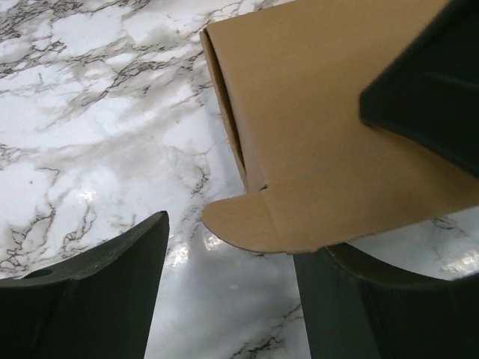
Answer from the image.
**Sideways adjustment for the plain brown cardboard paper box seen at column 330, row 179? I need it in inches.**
right by 1.6 in

